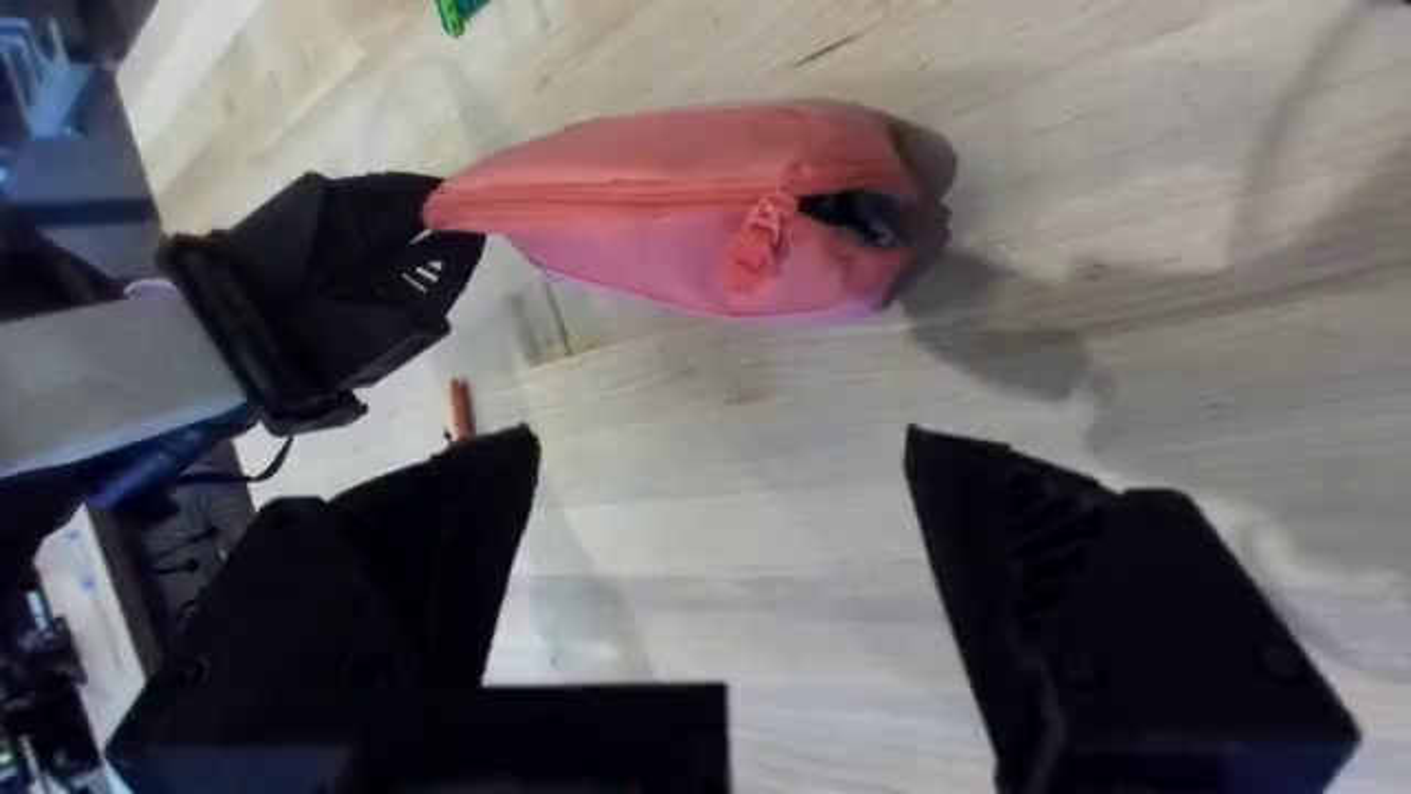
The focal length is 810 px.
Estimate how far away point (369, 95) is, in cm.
54.2
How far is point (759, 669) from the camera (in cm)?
43.6
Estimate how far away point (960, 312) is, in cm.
31.6
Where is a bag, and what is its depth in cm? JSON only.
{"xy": [722, 210], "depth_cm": 27.4}
